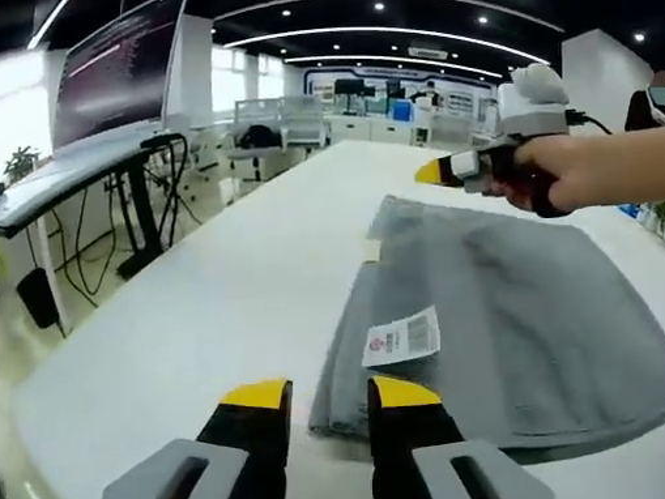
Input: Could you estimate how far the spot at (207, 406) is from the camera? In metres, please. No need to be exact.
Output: 0.12 metres.
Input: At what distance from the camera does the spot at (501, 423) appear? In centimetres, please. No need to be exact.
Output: 11 centimetres.
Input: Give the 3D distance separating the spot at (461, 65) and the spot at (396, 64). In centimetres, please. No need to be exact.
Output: 158 centimetres.
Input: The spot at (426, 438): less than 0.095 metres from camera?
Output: Yes.
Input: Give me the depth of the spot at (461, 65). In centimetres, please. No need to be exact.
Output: 494 centimetres.
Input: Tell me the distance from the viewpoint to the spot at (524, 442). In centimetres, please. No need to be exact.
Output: 9 centimetres.
